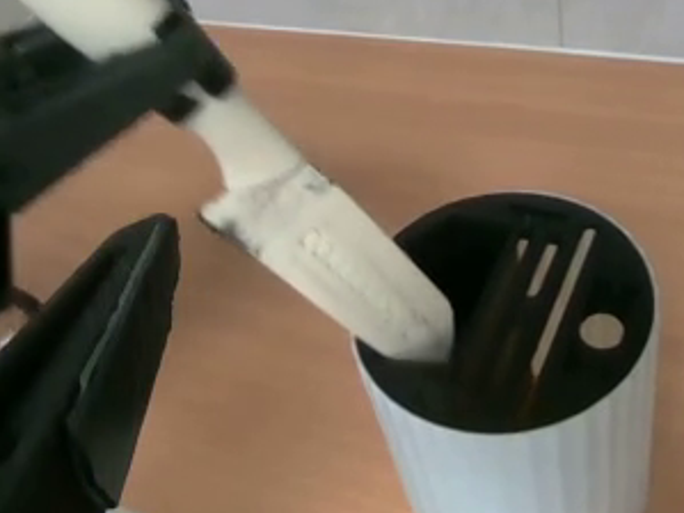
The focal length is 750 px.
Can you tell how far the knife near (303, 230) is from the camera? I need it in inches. That's 10.7 inches.
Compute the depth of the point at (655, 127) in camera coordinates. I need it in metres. Somewhere near 0.708 metres.
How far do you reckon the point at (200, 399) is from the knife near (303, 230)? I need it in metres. About 0.388 metres, straight-line.
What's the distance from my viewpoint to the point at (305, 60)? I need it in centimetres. Looks like 93.2 centimetres.
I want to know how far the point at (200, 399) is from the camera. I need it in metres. Estimated at 0.625 metres.
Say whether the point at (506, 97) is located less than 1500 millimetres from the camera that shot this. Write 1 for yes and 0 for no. 1
